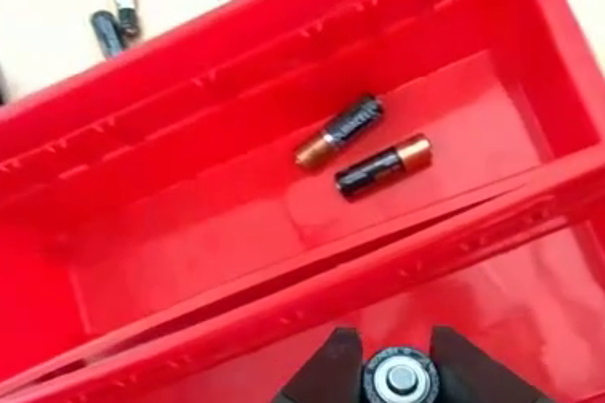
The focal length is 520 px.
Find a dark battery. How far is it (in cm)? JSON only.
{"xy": [405, 158], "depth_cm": 25.4}
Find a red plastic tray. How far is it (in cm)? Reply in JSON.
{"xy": [116, 265], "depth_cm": 28.8}
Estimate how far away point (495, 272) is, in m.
0.253
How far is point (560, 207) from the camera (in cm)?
18.5
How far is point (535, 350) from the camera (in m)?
0.246
